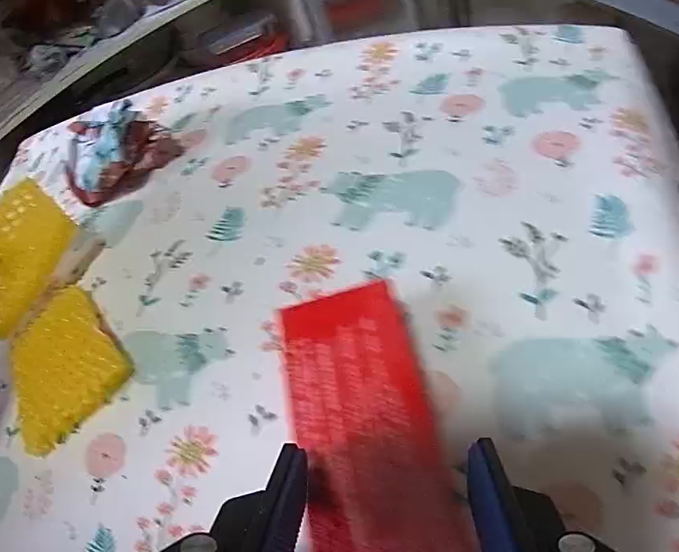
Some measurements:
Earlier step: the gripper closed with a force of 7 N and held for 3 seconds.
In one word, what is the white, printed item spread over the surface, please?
Cloth
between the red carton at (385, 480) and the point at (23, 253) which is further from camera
The point at (23, 253)
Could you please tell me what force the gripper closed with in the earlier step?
7 N
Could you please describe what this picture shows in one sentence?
A gripper is positioned over a flat red rectangular object on a white cloth printed with bears and flowers, with textured yellow pieces and a crumpled wrapper-like item to the left.
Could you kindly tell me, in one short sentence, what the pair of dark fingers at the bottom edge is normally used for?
They are used to grasp and hold objects.
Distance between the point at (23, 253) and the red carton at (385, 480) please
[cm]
23.2 centimeters
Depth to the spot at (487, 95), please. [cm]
25.3 centimeters
